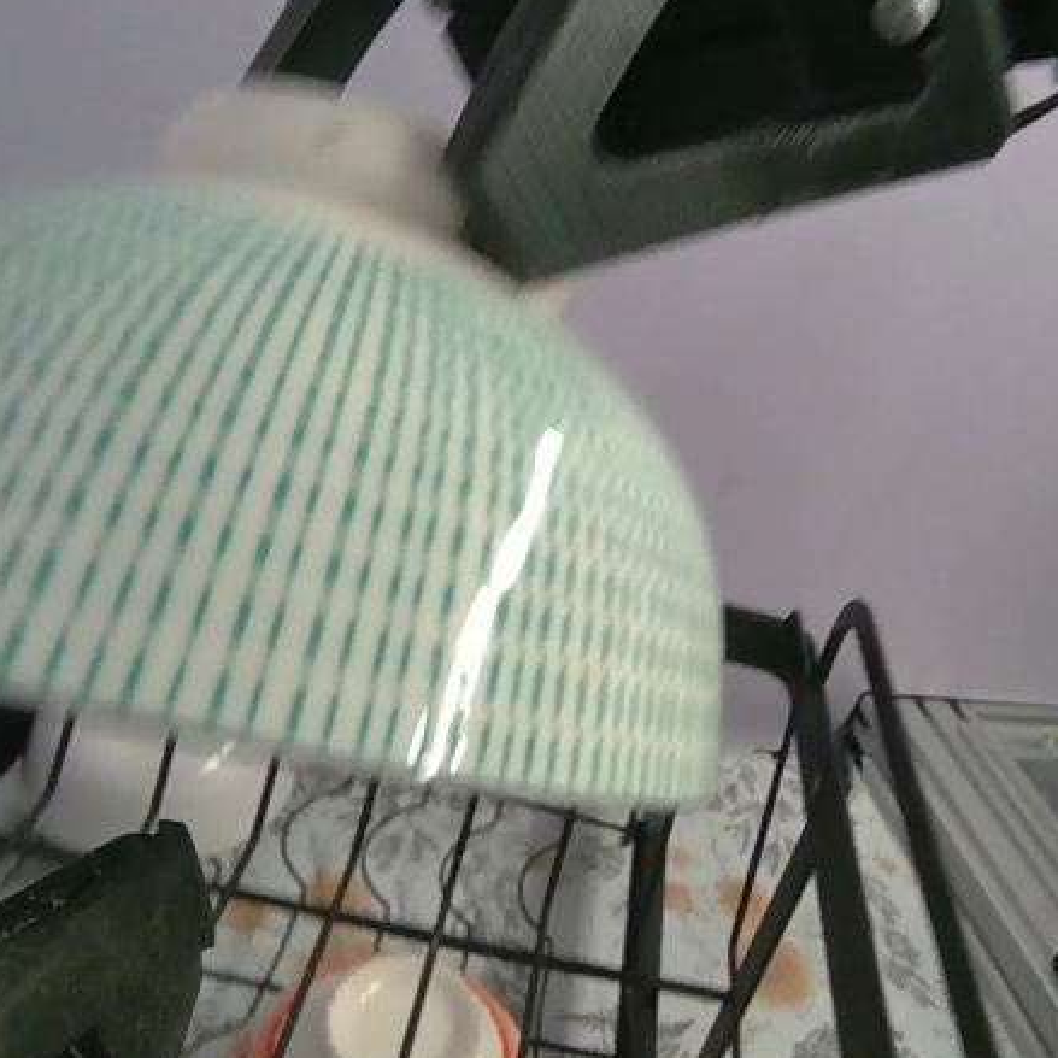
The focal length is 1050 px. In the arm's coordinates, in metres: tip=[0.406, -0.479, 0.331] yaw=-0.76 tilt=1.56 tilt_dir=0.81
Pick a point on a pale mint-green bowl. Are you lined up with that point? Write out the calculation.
Pale mint-green bowl: pixel (167, 461)
Where the gripper would land if lowered straight down: (684, 885)
Offset right in the picture ~ -0.046 m
Offset up in the picture ~ -0.010 m, ignoring height (the point only appears above the landing spot because of the viewpoint)
Picture right, in the arm's axes = (cos(yaw), sin(yaw)) = (cos(-0.76), sin(-0.76)) = (0.725, -0.689)
Picture up, in the arm's axes = (-sin(yaw), cos(yaw)) = (0.689, 0.725)
Move = offset right * picture right + offset up * picture up = -0.046 * (0.725, -0.689) + (-0.010) * (0.689, 0.725) = (-0.040, 0.024) m
Target = tip + move = (0.406, -0.479) + (-0.040, 0.024) = (0.366, -0.455) m
Length of the move = sqrt((-0.040)**2 + 0.024**2) = 0.047 m
Lined up (within 0.02 m)? 0.047 >= 0.02, so no
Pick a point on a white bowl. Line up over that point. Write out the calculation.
White bowl: pixel (95, 810)
Where the gripper would land if lowered straight down: (684, 885)
Offset right in the picture ~ -0.162 m
Offset up in the picture ~ 0.238 m
Picture right, in the arm's axes = (cos(yaw), sin(yaw)) = (cos(-0.76), sin(-0.76)) = (0.725, -0.689)
Picture up, in the arm's axes = (-sin(yaw), cos(yaw)) = (0.689, 0.725)
Move = offset right * picture right + offset up * picture up = -0.162 * (0.725, -0.689) + 0.238 * (0.689, 0.725) = (0.047, 0.284) m
Target = tip + move = (0.406, -0.479) + (0.047, 0.284) = (0.453, -0.195) m
Length of the move = sqrt(0.047**2 + 0.284**2) = 0.288 m
Lined up to begin with (within 0.02 m)? 0.288 >= 0.02, so no
